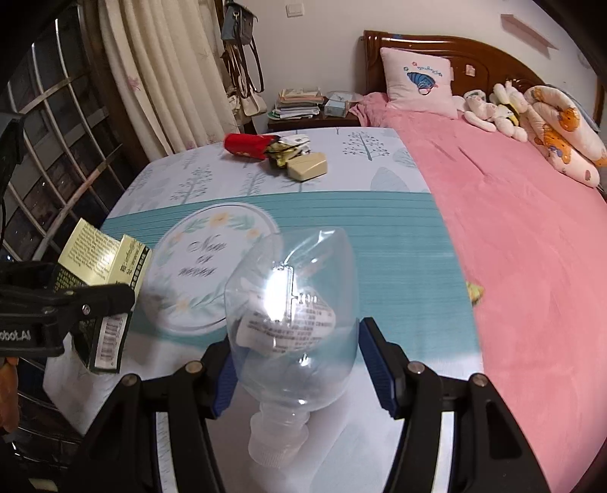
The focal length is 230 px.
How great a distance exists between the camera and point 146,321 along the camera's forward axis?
9.04 inches

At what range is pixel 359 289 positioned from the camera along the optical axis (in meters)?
0.22

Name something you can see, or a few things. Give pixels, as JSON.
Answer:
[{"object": "crushed clear plastic bottle", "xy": [292, 303]}, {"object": "bed", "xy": [512, 211]}]

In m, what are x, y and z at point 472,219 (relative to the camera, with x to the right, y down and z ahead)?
(0.387, -0.096, 0.426)

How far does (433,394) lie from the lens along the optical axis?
0.06 meters

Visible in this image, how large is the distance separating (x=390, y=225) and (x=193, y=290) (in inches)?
9.73

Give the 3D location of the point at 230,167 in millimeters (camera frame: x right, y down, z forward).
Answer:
(-141, -180, 405)

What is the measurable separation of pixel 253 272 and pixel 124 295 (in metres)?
0.09

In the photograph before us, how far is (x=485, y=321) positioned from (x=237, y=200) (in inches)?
17.97

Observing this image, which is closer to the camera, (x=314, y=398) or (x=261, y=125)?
(x=314, y=398)

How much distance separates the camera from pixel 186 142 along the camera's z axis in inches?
26.24

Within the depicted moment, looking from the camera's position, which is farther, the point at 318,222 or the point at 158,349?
the point at 318,222

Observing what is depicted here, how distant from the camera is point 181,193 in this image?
1.251ft

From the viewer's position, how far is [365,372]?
0.577 ft

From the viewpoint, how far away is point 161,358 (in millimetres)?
201

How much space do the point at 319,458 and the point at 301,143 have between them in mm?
382

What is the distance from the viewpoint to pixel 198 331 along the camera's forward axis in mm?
217

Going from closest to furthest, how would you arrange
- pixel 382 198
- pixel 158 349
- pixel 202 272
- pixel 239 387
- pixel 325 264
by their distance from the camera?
pixel 325 264
pixel 239 387
pixel 158 349
pixel 202 272
pixel 382 198
